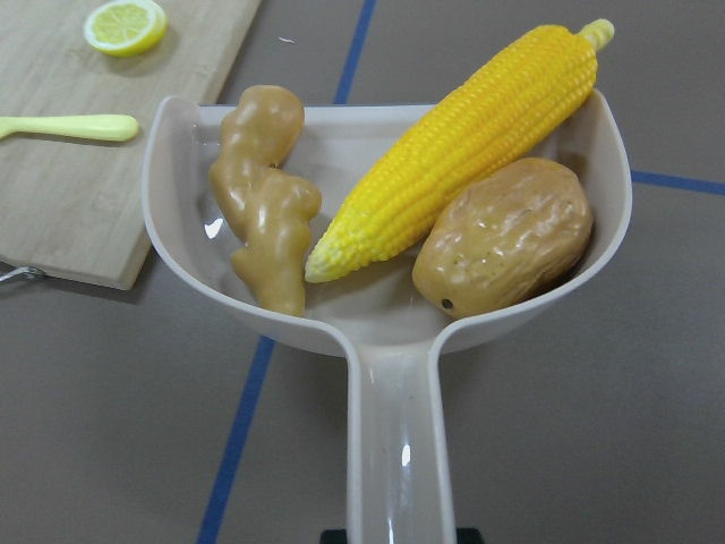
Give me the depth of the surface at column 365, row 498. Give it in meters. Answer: Somewhere near 0.142 meters.
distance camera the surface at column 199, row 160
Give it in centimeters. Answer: Close to 24.6 centimeters.
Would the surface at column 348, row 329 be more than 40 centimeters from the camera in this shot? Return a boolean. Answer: False
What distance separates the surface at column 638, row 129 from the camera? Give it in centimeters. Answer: Maybe 35.9 centimeters.
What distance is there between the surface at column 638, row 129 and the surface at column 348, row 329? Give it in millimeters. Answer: I get 268 millimeters.
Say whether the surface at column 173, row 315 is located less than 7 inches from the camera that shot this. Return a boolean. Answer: False
